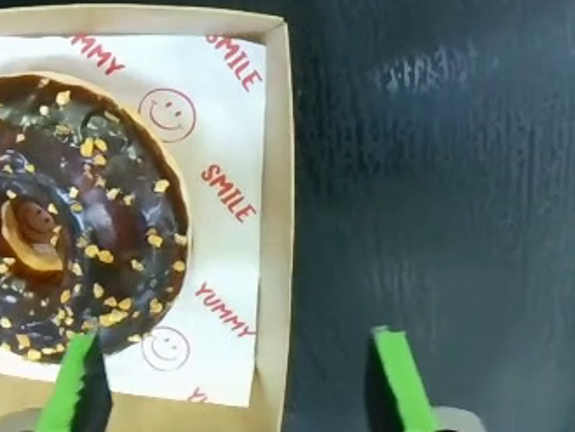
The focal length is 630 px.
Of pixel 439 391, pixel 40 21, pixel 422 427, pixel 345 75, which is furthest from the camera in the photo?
pixel 439 391

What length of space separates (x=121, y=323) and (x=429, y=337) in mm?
114

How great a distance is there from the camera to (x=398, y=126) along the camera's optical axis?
0.635 feet

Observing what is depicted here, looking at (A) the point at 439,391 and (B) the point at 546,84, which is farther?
(A) the point at 439,391

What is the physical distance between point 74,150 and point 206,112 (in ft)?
0.121

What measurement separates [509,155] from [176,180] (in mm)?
107

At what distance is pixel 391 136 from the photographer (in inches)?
7.68

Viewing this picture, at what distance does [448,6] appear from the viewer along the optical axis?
17.8 cm

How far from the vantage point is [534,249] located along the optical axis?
0.214 metres

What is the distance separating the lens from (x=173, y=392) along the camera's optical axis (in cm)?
21.9

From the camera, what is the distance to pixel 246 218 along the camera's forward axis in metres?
0.185

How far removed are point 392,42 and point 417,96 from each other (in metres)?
0.019

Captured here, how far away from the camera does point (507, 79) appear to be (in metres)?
0.187

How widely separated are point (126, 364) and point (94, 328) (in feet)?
0.126

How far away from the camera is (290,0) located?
0.580 ft

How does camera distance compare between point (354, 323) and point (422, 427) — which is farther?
point (354, 323)

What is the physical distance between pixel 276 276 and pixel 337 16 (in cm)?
8.0

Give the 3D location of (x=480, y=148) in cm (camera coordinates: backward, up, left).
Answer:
(-19.7, 2.1, -6.2)

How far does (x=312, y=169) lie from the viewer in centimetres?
20.0

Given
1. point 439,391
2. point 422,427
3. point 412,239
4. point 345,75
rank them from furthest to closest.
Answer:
point 439,391
point 412,239
point 345,75
point 422,427

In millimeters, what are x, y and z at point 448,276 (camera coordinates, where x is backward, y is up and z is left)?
(-218, -21, -57)

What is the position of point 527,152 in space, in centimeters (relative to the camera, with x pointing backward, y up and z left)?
(-19.8, 2.0, -7.9)

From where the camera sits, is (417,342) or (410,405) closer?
(410,405)
